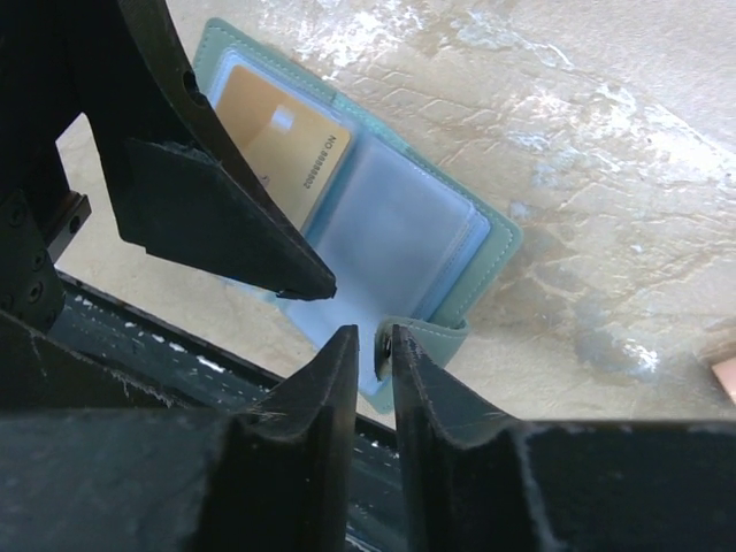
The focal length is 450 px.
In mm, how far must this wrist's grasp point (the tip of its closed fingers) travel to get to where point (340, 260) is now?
52

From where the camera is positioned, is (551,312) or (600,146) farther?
(551,312)

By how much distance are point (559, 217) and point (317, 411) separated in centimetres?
13.9

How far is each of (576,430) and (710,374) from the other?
0.187 metres

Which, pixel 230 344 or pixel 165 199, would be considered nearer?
pixel 165 199

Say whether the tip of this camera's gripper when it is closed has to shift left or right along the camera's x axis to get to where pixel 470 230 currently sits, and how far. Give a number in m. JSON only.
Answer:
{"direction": "right", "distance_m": 0.035}

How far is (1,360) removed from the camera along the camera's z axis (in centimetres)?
7.1

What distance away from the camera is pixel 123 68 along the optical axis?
10.6 centimetres

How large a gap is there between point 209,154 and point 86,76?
3.3cm

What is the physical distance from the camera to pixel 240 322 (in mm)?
242

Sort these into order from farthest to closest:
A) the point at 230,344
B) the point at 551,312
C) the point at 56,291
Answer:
the point at 230,344 → the point at 551,312 → the point at 56,291

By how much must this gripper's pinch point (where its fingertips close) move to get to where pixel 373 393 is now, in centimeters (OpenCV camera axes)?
(0.0, 3.0, 4.7)

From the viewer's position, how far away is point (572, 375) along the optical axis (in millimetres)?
194

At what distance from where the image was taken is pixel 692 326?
0.174 m

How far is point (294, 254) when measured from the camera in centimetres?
14.9

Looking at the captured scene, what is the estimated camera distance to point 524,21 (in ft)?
0.543

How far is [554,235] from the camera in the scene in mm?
181

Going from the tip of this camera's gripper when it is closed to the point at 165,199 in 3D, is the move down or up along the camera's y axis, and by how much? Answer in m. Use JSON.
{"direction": "up", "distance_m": 0.043}

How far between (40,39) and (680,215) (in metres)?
0.200

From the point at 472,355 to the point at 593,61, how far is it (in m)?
0.127

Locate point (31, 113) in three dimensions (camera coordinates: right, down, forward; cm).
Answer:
(-7.8, -3.9, 10.1)

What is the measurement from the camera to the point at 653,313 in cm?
17.7

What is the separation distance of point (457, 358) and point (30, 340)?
166mm

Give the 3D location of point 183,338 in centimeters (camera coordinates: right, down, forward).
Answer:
(-11.1, 3.2, 25.7)

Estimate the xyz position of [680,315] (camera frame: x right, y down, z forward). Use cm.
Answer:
(11.8, 1.3, 17.5)

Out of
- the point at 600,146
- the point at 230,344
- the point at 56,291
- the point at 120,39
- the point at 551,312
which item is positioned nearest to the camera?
the point at 120,39

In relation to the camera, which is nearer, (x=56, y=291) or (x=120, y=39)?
(x=120, y=39)
